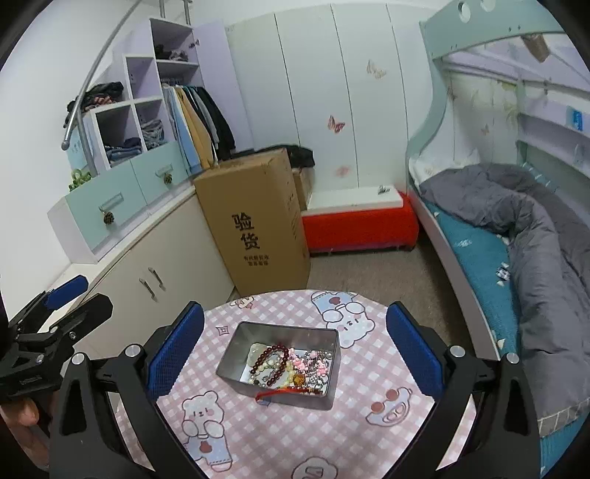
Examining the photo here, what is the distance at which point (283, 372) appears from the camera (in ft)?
0.961

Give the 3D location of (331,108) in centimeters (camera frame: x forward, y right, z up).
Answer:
(136.4, 25.8, 90.1)

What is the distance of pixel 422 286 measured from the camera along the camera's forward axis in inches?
47.53

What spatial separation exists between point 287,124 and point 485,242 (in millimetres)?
1432

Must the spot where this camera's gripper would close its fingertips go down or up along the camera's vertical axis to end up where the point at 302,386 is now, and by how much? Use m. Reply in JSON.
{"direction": "down", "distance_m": 0.162}

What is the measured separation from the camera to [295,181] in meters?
1.371

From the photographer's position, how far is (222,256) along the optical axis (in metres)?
1.299

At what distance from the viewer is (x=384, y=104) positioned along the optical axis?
1.270m

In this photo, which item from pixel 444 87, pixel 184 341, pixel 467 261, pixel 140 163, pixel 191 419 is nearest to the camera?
pixel 184 341

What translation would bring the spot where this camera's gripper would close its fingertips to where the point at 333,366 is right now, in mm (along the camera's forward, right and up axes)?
(104, 45, -111)

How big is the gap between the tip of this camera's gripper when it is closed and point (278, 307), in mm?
296

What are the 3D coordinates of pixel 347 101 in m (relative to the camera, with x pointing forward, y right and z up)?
(1.313, 0.361, 0.946)

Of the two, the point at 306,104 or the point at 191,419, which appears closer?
the point at 191,419

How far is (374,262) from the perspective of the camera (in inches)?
58.86

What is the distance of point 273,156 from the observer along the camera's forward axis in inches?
41.67

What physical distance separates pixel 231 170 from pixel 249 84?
87.1 cm

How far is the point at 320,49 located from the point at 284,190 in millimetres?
1064

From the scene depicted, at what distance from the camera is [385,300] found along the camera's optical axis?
120.7 centimetres

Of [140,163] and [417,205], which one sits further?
[417,205]

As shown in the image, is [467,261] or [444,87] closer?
[467,261]

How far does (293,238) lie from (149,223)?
0.715 meters

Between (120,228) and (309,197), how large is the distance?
1.251 m

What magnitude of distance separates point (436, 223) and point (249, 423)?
119.6cm

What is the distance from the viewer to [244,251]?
124.4 cm

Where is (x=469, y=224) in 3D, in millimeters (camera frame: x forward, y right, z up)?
(901, 885, 81)

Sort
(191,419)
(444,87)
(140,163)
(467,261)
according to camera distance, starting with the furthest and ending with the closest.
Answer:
(444,87) → (140,163) → (467,261) → (191,419)

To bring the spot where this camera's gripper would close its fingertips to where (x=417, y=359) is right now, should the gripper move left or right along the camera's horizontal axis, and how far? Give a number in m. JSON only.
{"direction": "right", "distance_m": 0.048}
